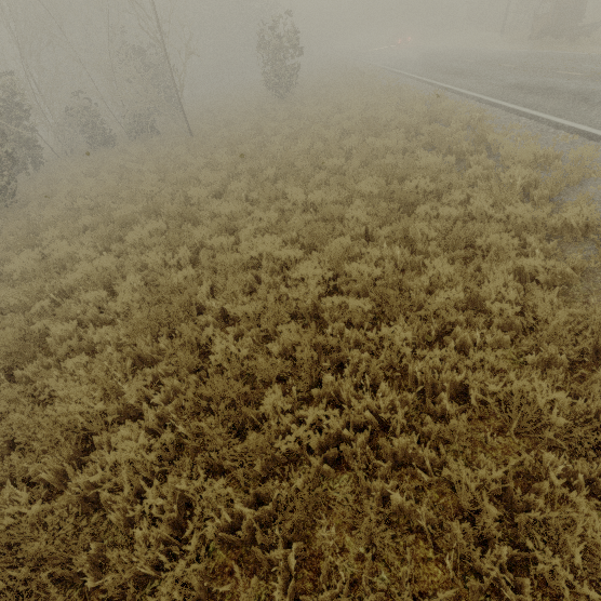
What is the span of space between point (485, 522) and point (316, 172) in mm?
9441

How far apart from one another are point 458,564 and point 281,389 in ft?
8.31

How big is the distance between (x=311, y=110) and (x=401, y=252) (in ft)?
47.7

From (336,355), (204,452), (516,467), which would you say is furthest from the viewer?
(336,355)

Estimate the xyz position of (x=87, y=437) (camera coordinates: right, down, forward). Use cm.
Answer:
(-282, 180, 471)

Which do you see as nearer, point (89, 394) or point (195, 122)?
point (89, 394)

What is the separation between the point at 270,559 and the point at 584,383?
3.58 meters

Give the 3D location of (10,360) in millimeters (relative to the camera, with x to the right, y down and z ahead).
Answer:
(-4738, 971, 5805)

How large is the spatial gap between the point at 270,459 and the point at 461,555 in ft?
6.30

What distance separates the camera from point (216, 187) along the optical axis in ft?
36.1

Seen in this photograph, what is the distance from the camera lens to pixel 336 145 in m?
12.1

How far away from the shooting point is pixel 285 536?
3247 millimetres

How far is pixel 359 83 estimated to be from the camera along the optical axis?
21.6m

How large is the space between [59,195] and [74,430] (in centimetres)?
1276

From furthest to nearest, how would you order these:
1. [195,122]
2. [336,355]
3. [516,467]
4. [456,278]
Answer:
[195,122] > [456,278] > [336,355] > [516,467]

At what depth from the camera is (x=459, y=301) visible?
4.92 metres

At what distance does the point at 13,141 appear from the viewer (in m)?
15.6

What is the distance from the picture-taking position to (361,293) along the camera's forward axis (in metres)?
5.64

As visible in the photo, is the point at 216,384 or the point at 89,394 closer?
the point at 216,384

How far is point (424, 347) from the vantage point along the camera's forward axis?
4.62 metres

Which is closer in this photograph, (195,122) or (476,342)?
(476,342)
